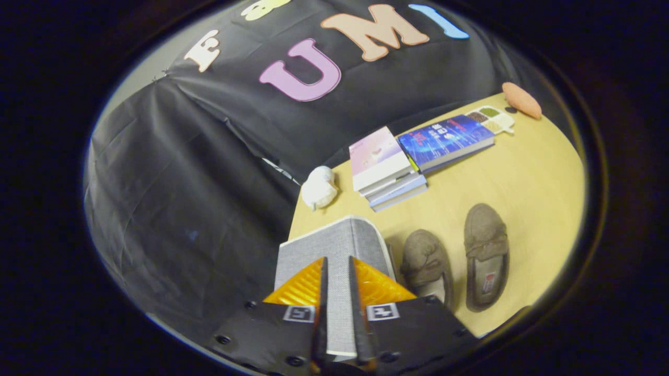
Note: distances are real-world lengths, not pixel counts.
(1) How far does the spot at <237, 234> sit from the spot at <461, 218>?
Solution: ~29.6 inches.
(2) Camera distance of the spot at <376, 222>?
Solution: ~17.5 inches.
(3) how far away is the spot at <224, 204> from the camera in this shot
Solution: ~23.2 inches.
(4) Based on this photo, what's the distance between the spot at <224, 204> and the spot at <351, 98>?
Solution: ~29.3 inches.
(5) Not the pixel distance, the real one: how far is the spot at <452, 251> from the spot at <376, 222>?
Solution: ~8.7 inches.
(6) the depth at the spot at <237, 234>?
Solution: ~23.4 inches.
(7) how far away is the spot at <260, 239> from the camera in this shot
Solution: ~26.1 inches.
